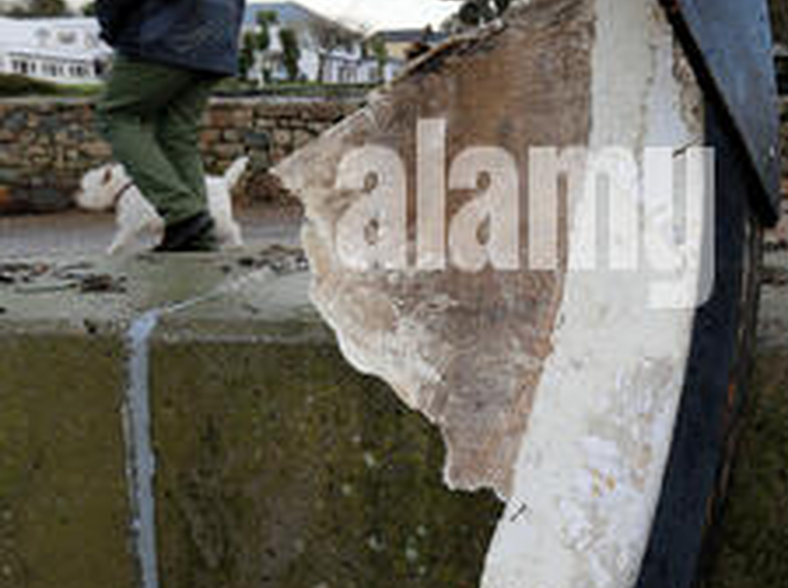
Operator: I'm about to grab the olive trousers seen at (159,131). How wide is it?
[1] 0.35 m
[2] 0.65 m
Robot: [1] 0.35 m
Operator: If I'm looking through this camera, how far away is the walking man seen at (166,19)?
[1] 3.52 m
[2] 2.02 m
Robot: [1] 3.52 m
